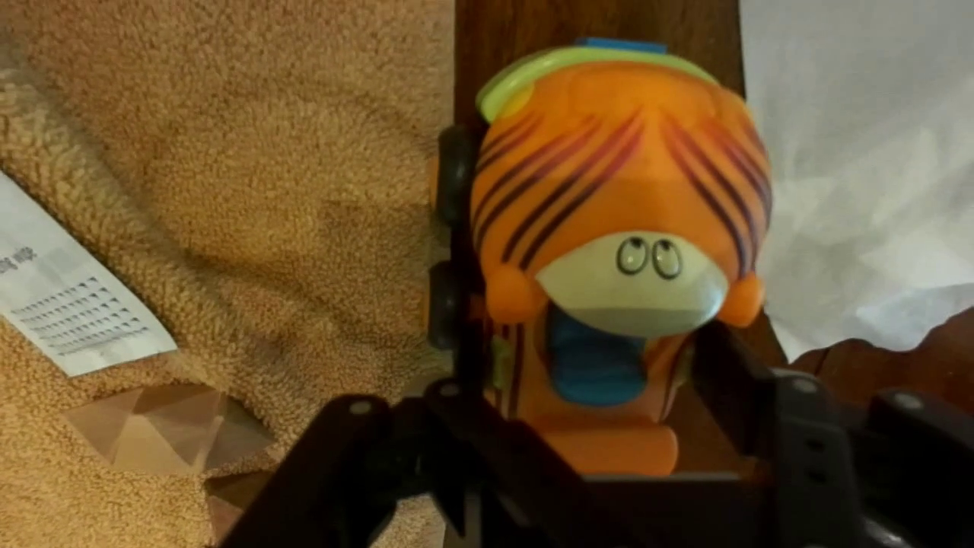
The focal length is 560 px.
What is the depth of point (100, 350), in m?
0.18
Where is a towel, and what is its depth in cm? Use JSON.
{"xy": [221, 124], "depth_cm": 16.1}
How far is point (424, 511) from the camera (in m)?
0.23
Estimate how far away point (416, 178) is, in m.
0.17
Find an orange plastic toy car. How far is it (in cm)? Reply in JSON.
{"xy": [603, 206], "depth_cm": 12.2}
